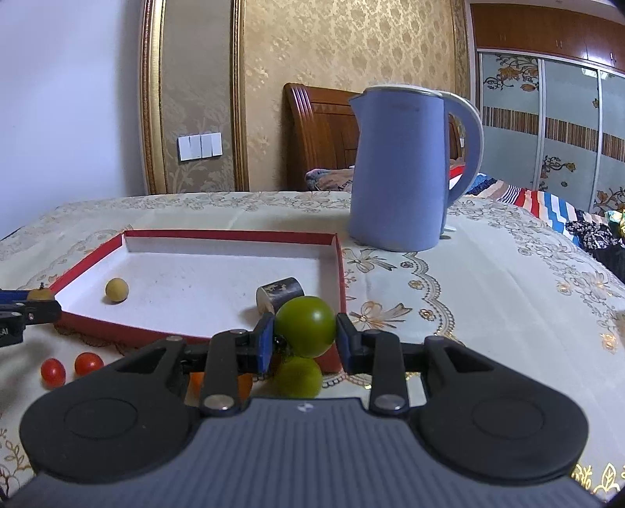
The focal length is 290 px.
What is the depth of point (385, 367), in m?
0.073
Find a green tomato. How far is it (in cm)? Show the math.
Location: (307, 321)
Edges: (286, 302), (328, 348)
Apparent size = sqrt((328 - 286)**2 + (348 - 302)**2) = 62 px
Physical size ~ 2.9 cm
Depth = focal length * physical size / apparent size = 290 * 2.9 / 62 = 13.6 cm
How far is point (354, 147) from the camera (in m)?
1.410
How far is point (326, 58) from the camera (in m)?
1.264
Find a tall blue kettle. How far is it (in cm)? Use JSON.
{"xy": [402, 196], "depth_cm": 37.6}
